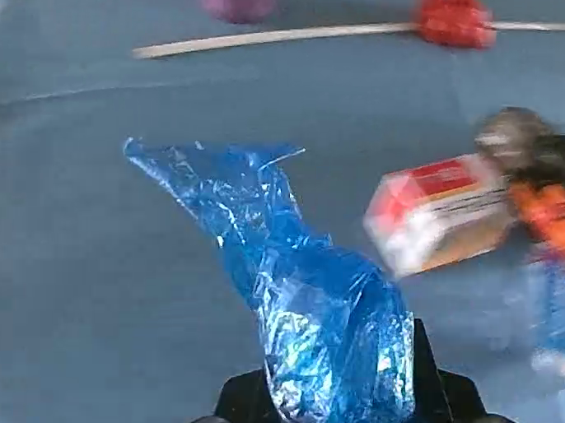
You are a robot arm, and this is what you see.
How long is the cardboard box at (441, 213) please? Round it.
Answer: 9 centimeters
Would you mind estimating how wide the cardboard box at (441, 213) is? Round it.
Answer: 6 centimeters
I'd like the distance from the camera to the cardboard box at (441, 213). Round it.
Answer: 29 centimeters
